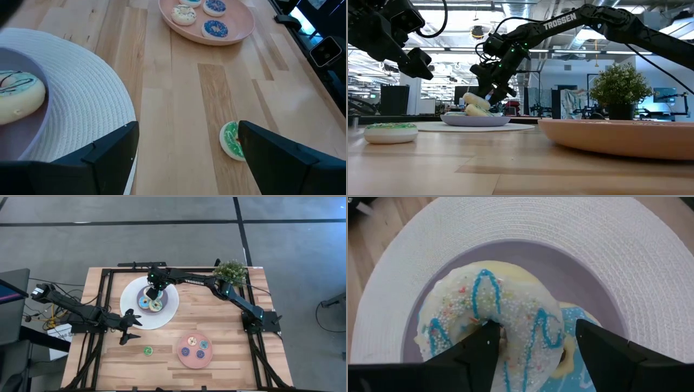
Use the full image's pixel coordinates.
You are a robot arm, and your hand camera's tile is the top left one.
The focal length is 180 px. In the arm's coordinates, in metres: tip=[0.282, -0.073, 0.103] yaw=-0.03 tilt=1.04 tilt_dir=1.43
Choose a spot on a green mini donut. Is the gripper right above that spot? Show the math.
Green mini donut: at (231, 139)
Where the gripper would land: (168, 175)
Gap right in the image ~ 0.070 m
Gap up in the image ~ 0.036 m
Image right, in the arm's axes = (cos(yaw), sin(yaw)) = (cos(-0.03), sin(-0.03)) = (1.000, -0.030)
Image up, in the arm's axes = (-sin(yaw), cos(yaw)) = (0.030, 1.000)
Move = gap right * image right + gap up * image up = 0.070 * (1.000, -0.030) + 0.036 * (0.030, 1.000) = (0.071, 0.034) m
Goal = tip + move = (0.282, -0.073) + (0.071, 0.034) = (0.353, -0.039) m
Length of the move = sqrt(0.071**2 + 0.034**2) = 0.079 m
Lined up (within 0.02 m)? 0.079 >= 0.02, so no
